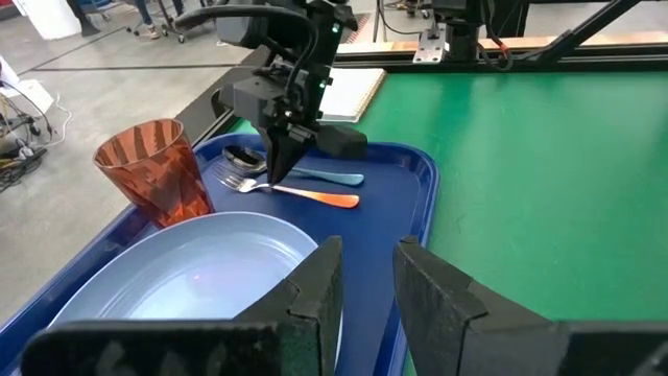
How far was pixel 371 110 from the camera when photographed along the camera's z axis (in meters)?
0.588

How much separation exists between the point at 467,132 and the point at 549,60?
25.4 centimetres

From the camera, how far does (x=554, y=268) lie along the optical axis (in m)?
0.309

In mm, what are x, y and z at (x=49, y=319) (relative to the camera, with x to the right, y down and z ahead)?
(-285, 126, 332)

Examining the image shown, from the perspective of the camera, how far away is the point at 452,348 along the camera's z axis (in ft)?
0.212

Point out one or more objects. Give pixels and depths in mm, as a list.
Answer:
- plate (198, 273): 357 mm
- orange-handled fork (312, 195): 428 mm
- blue-handled spoon (333, 179): 447 mm

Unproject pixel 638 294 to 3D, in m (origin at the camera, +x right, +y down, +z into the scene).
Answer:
(0.253, 0.086, 0.281)

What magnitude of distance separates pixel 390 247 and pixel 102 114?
3456 millimetres

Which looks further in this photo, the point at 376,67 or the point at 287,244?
the point at 376,67

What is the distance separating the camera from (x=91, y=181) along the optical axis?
7.184ft

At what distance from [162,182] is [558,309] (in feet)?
1.317

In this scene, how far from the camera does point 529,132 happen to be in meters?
0.479

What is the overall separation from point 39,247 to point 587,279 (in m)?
2.320

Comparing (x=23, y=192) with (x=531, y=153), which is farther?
(x=23, y=192)

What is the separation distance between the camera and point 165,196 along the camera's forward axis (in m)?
0.377

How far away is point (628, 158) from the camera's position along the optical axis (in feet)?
1.343

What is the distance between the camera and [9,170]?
95.08 inches

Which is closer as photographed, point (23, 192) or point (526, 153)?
point (526, 153)
